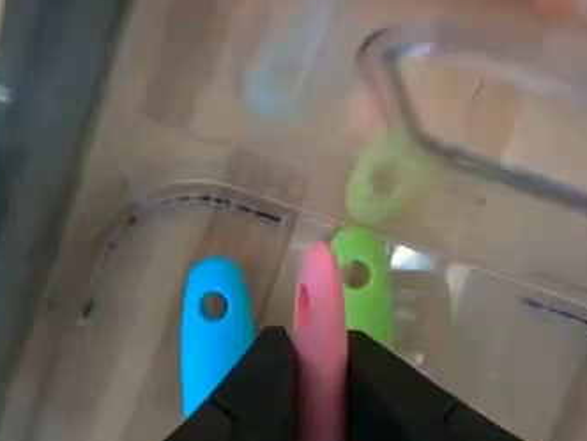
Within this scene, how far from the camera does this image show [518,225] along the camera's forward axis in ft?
0.48

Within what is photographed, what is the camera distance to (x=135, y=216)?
0.14m

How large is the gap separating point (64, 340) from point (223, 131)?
0.06 metres

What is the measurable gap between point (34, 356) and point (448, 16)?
129 millimetres

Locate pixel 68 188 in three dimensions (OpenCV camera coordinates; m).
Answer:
(-0.053, -0.007, 0.133)

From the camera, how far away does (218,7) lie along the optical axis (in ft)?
0.45

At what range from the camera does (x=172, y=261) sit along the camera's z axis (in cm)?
13.6

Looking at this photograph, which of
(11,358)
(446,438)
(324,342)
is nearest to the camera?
(446,438)

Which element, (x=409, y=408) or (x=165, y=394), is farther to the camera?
(x=165, y=394)

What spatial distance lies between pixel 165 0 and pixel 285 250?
6.6cm

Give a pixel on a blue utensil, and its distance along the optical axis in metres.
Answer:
(209, 328), 0.125 metres

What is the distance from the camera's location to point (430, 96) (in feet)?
0.47

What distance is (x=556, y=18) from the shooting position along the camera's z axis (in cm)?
14.7

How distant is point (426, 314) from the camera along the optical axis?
0.14 metres

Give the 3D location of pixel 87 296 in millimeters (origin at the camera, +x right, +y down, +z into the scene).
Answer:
(-49, 18, 134)

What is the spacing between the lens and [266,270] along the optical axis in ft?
0.45

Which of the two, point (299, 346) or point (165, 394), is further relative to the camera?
point (165, 394)

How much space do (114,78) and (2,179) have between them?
0.04 m
